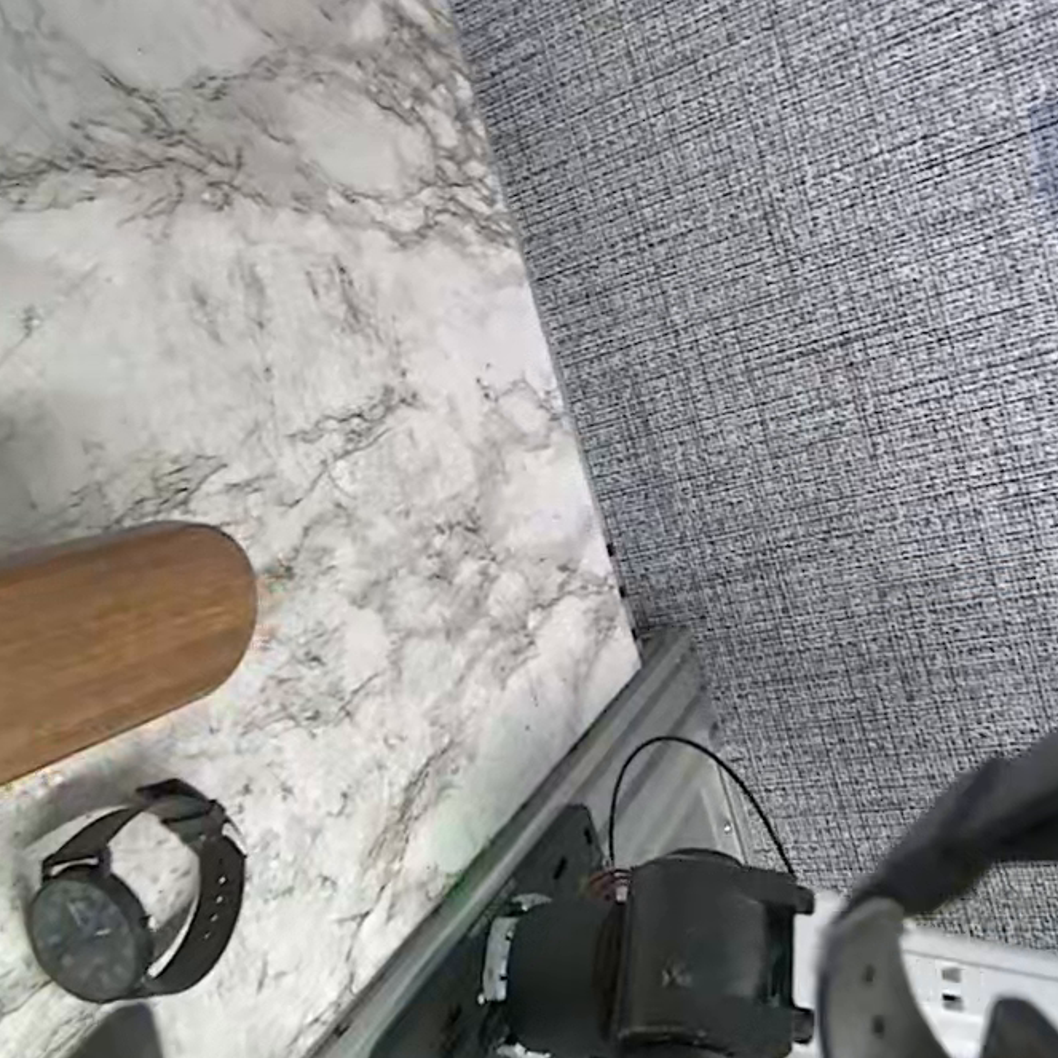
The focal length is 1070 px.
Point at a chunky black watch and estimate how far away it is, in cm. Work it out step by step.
Location: (90, 921)
Endpoints: (90, 821), (194, 984)
Span in the image = √((194 - 90)² + (984 - 821)²) = 193 px
True span ≈ 6.1 cm
Distance = focal length × true span / span in the image = 1070 × 6.1 / 193 = 33.8 cm
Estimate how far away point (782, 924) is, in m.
0.441
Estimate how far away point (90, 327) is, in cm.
38.8
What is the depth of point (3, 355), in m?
0.356
